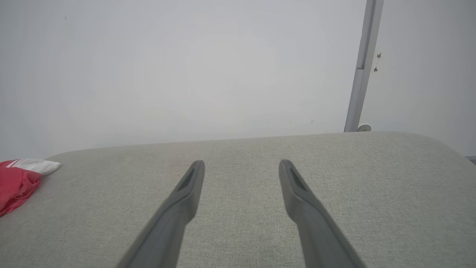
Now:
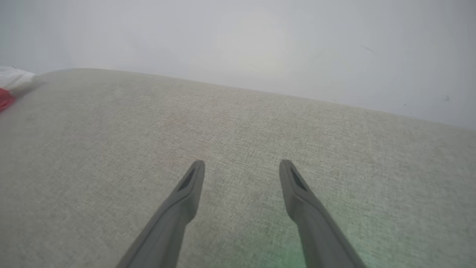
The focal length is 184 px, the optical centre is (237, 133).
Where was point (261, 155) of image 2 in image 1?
[219, 164]
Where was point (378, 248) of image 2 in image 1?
[262, 179]
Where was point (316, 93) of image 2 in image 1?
[248, 134]
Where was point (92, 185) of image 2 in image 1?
[143, 197]
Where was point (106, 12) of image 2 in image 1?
[94, 109]
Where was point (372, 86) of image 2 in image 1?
[274, 124]
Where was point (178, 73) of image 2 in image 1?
[154, 141]
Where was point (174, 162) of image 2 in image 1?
[180, 178]
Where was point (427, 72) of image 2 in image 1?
[296, 111]
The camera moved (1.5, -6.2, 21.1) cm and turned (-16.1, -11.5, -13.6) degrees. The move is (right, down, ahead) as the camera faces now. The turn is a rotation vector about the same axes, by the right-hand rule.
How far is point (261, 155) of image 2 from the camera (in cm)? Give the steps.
Match in image 1: (219, 164)
Lens distortion: small
Without the rotation = (219, 164) rotated by (16.1, 11.5, 13.6) degrees = (255, 112)
Shift in y = 112 - 155 = -43 px
Pixels from centre = 112 - 133 = -21 px
Depth = (focal length * move down - pixels from centre * move ahead) / shift = (184 * (-6.2) - (-21) * 21.1) / (-43) = (-1140.8 - (-443.1)) / (-43) = -697.7 / (-43) = 16.2 cm
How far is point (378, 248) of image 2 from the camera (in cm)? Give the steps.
Match in image 1: (262, 179)
Lens distortion: too large to triangulate
Depth by eye ~ 10.5 cm
